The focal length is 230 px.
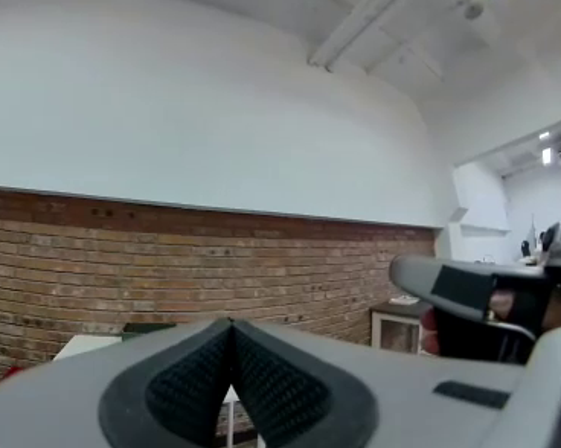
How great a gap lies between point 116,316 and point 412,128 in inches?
133.14

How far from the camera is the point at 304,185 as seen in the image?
4.946 ft

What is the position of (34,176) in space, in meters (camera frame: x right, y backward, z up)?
(-1.133, -0.683, 0.210)

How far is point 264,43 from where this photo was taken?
1601 mm

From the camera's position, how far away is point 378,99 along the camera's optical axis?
232.4cm

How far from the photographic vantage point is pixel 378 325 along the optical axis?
71.37 inches

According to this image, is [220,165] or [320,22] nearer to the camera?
[220,165]

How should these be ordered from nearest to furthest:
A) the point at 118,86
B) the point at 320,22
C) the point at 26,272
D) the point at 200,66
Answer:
1. the point at 26,272
2. the point at 118,86
3. the point at 200,66
4. the point at 320,22

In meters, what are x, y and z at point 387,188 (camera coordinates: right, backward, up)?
(0.969, -2.032, 0.307)

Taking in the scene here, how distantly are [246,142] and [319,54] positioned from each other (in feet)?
4.066

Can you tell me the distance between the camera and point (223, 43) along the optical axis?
1.384 metres

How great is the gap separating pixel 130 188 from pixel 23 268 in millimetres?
718

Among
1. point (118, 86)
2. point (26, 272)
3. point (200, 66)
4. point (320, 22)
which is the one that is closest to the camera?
point (26, 272)

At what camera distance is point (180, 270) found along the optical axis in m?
1.145

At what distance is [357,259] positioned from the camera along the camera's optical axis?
186.9cm

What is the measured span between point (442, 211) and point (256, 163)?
2.452 m

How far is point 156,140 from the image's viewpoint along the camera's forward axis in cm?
103.8

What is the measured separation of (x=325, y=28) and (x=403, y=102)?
4.744 feet

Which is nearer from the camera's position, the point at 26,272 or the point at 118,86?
the point at 26,272

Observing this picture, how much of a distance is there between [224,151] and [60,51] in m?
1.252

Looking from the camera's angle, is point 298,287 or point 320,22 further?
point 320,22

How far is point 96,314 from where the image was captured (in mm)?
879

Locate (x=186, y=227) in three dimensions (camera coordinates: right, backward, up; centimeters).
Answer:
(-51.3, -119.7, -2.6)
